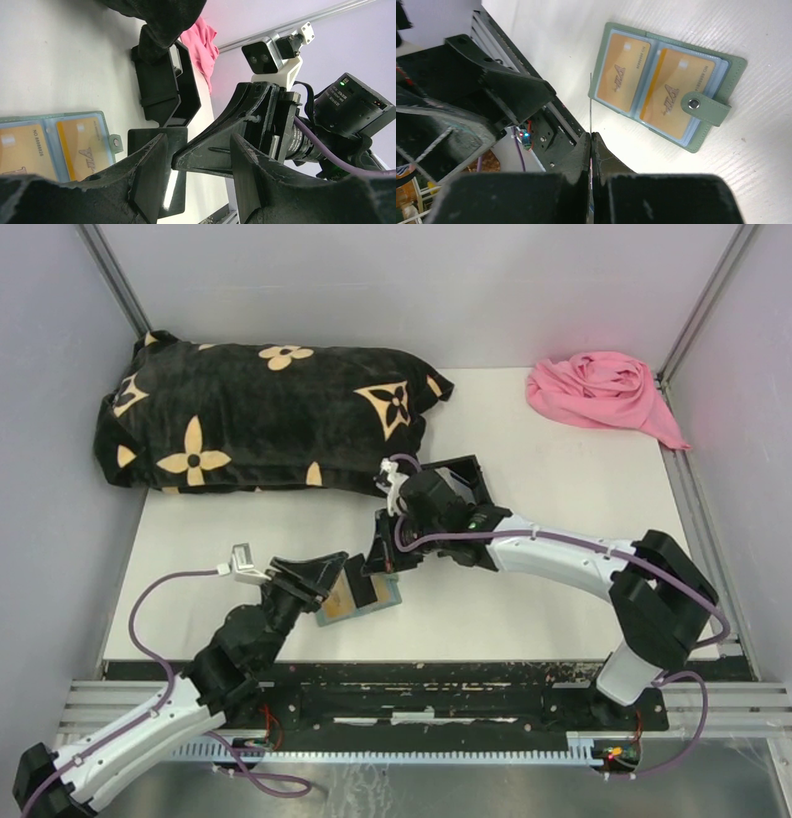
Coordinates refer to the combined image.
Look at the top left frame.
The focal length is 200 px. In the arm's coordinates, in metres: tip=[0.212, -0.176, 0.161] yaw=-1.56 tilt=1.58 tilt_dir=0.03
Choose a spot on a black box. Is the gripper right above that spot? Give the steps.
Black box: pixel (161, 89)
Where the gripper would land: (58, 172)
Offset right in the picture: about 0.081 m
Offset up in the picture: about 0.182 m
Picture right, in the arm's axes = (cos(yaw), sin(yaw)) = (cos(-1.56), sin(-1.56)) = (0.011, -1.000)
Picture up, in the arm's axes = (-sin(yaw), cos(yaw)) = (1.000, 0.011)
Move = offset right * picture right + offset up * picture up = 0.081 * (0.011, -1.000) + 0.182 * (1.000, 0.011) = (0.183, -0.079) m
New position = tip + move = (0.212, -0.176) + (0.183, -0.079) = (0.395, -0.255) m
Length of the move = sqrt(0.183^2 + (-0.079)^2) = 0.199 m
Lined up (within 0.02 m)? 0.199 >= 0.02, so no
